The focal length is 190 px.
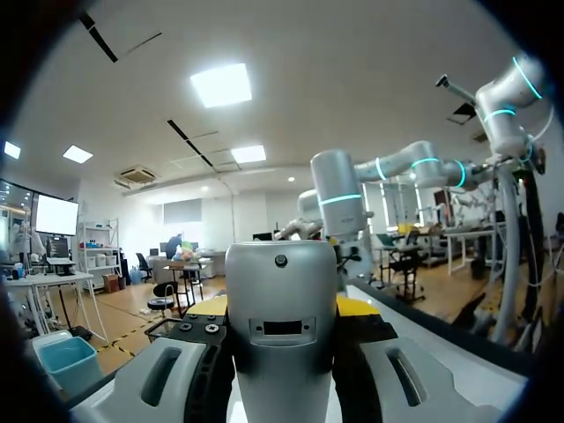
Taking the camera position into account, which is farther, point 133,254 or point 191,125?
point 133,254

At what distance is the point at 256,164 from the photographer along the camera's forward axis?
3.915 meters

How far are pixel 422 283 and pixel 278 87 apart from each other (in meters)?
3.471

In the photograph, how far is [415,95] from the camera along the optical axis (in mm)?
1642

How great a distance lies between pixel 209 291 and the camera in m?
3.598

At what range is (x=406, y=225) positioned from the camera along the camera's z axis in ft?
13.519

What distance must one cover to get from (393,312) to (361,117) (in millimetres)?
2788

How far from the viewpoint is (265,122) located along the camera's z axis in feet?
7.967

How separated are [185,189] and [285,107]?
351.6 cm

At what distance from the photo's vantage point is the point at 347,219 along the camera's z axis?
0.375 m

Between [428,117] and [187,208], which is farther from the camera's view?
[187,208]

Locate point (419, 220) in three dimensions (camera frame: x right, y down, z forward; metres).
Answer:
(3.752, 0.083, 4.319)

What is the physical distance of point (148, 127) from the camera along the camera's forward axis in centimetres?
184.7

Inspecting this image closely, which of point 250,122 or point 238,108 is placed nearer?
point 238,108

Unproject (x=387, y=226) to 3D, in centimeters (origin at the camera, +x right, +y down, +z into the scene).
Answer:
(298.3, 24.3, 494.9)

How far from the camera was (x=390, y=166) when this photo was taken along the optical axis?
682 mm

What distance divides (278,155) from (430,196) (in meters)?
4.625

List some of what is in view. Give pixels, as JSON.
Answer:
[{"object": "probe", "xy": [282, 326]}]
